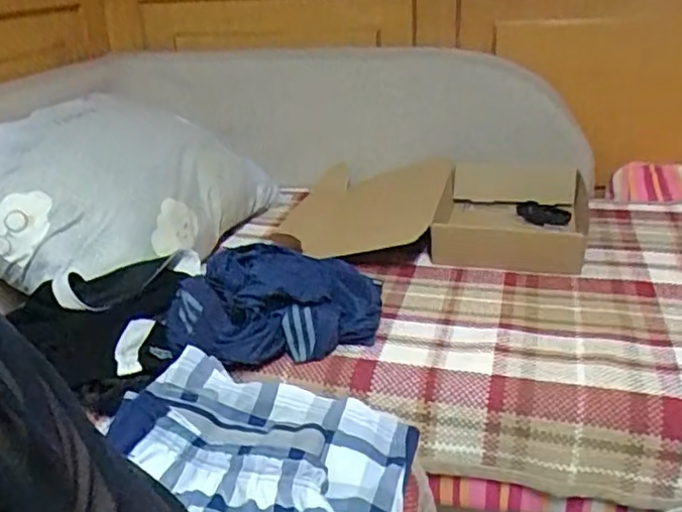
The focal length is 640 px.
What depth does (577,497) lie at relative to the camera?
842 mm

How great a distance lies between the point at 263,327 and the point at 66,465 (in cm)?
68.9

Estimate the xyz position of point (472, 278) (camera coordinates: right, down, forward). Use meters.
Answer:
(0.233, 0.040, 1.133)

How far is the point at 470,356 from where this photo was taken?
3.030 ft

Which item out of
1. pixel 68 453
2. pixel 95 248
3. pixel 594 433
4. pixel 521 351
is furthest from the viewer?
pixel 95 248

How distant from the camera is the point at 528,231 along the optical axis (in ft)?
3.931

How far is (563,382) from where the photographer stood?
85.5cm

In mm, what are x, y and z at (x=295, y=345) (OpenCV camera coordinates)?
(-67, 129, 928)

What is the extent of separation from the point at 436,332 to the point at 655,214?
636 millimetres

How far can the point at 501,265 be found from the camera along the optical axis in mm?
1194

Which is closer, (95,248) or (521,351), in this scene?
(521,351)

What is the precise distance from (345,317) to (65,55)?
1.174m

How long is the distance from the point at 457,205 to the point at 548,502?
2.557ft

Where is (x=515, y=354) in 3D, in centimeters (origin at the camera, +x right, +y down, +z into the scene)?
(24.8, 14.0, 91.3)

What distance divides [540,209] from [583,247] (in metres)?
0.245

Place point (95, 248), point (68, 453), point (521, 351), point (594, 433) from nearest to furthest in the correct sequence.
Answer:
point (68, 453) → point (594, 433) → point (521, 351) → point (95, 248)

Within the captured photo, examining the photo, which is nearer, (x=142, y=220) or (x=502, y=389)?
(x=502, y=389)

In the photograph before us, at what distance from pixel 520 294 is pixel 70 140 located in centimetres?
86.1

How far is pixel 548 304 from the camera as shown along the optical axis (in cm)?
103.7

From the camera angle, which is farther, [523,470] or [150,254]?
[150,254]

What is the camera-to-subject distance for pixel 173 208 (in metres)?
1.164

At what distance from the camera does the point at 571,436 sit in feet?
2.704

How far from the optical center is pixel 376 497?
58.7cm
